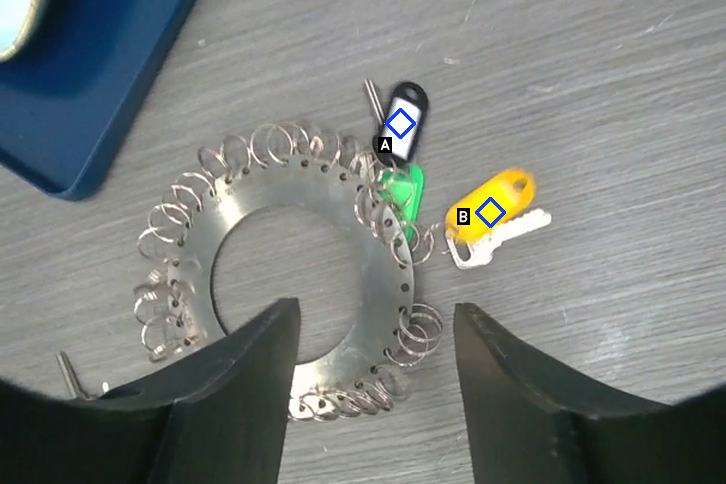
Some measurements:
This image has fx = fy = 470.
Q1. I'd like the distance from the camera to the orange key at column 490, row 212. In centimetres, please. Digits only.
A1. 22.9

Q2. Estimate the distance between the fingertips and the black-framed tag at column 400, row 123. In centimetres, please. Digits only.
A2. 12.2

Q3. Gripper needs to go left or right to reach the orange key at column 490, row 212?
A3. right

